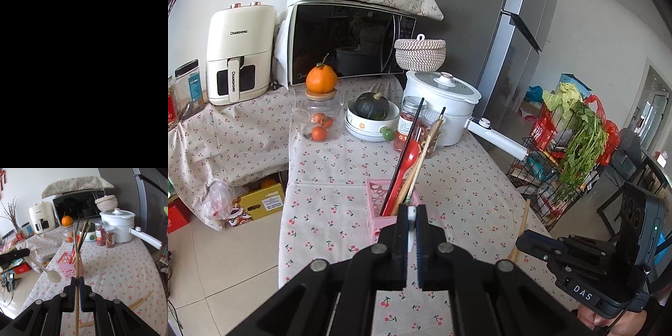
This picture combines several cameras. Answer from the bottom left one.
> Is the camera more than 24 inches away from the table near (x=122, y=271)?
no
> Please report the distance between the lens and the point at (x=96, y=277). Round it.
The point at (x=96, y=277) sits about 31 centimetres away.
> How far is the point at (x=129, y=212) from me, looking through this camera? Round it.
44 centimetres or so.
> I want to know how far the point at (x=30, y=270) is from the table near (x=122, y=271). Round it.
Roughly 110 centimetres in a straight line.
